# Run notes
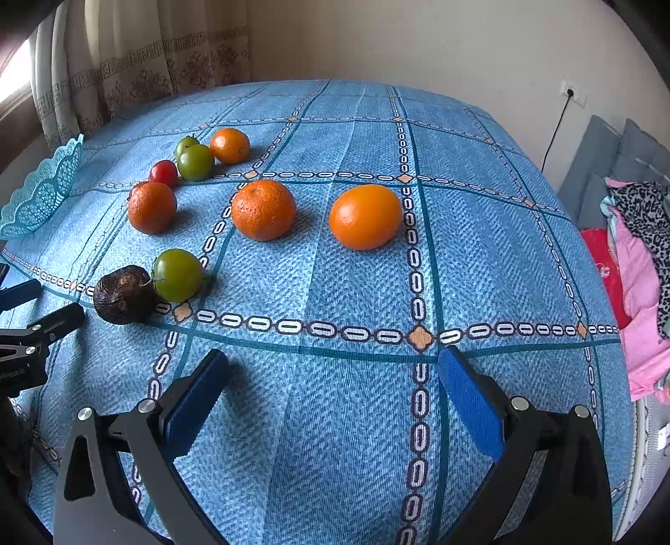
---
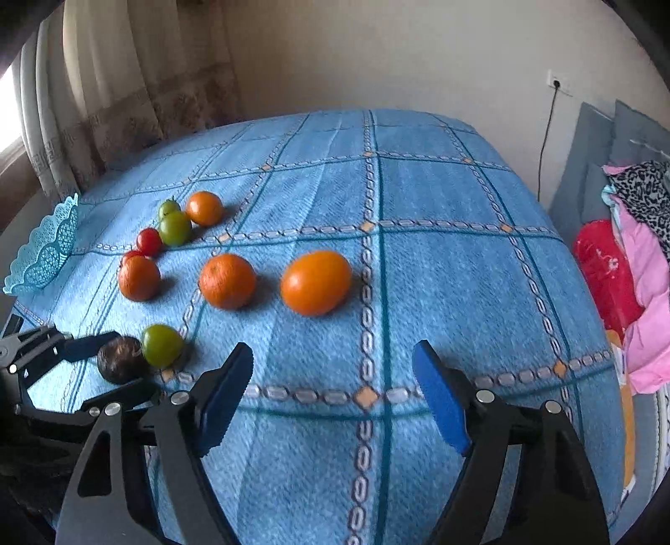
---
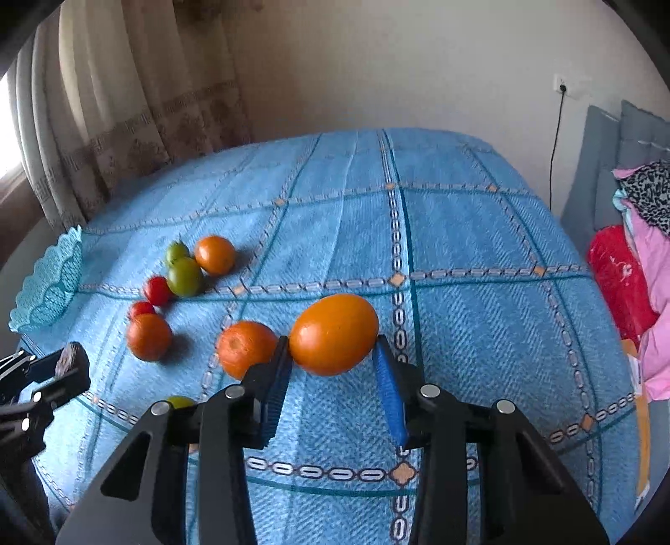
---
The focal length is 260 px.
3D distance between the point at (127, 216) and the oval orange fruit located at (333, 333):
46.5 centimetres.
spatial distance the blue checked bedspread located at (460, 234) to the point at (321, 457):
19.8 centimetres.
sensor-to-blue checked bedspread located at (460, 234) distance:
20.4 centimetres.
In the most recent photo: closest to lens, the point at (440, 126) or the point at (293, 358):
The point at (293, 358).
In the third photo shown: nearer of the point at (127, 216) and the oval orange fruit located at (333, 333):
The oval orange fruit located at (333, 333).
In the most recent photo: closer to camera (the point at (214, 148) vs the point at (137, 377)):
The point at (137, 377).
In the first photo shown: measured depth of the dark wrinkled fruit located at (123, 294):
10.3 centimetres.
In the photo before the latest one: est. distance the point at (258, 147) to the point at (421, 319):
33.9 centimetres.
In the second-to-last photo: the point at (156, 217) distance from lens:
26.0 centimetres.
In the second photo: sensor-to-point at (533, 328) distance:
12.7 centimetres.
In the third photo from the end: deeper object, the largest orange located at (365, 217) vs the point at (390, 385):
The largest orange located at (365, 217).
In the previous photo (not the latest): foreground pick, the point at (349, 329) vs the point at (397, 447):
The point at (397, 447).
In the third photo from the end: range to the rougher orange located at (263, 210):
13.3 centimetres.
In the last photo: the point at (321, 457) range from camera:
11.2 centimetres.
